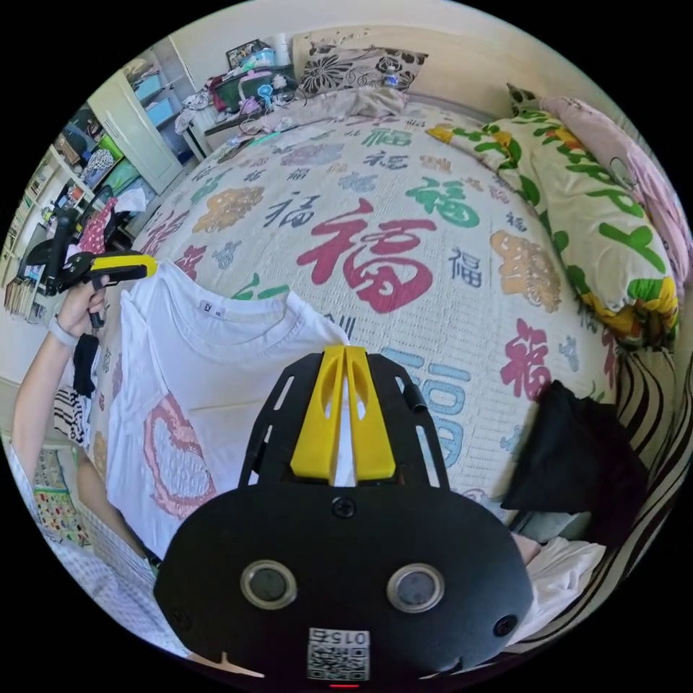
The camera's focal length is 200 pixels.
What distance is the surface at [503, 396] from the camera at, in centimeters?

~22.8 cm.

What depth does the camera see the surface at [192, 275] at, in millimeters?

~324 mm.

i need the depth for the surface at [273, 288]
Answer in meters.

~0.287 m.

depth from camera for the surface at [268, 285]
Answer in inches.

~11.4 in.

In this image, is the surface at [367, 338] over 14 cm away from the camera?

Yep.

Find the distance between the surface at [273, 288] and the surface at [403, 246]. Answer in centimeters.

~21.2 cm.

